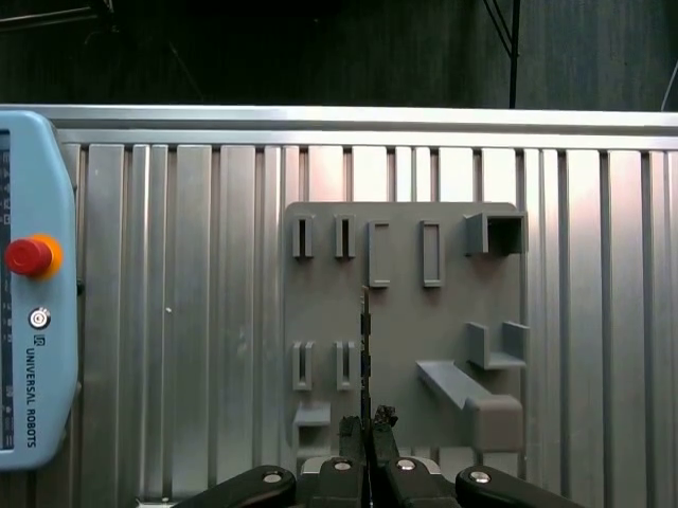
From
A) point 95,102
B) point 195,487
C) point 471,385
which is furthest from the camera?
point 95,102

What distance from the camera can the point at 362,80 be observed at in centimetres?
123.3

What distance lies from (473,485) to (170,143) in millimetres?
368

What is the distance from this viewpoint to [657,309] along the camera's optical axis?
15.01 inches

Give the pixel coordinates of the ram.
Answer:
[366, 338]

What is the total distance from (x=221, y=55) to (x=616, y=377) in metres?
1.264

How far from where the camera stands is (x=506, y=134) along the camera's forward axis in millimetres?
384

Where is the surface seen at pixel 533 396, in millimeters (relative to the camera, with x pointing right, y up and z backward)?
(176, -123, -375)

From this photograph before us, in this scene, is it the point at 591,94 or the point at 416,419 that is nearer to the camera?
the point at 416,419

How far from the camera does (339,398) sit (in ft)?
1.201

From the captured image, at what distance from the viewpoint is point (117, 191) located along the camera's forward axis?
37.4 centimetres

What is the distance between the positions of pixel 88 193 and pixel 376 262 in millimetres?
264

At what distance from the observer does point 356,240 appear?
1.214ft

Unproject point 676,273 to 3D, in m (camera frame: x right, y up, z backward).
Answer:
(0.313, -0.013, -0.383)

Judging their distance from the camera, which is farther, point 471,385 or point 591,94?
point 591,94

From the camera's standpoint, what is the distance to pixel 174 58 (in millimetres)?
1233

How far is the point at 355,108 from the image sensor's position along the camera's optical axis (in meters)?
0.381

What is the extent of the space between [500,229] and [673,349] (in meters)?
0.196
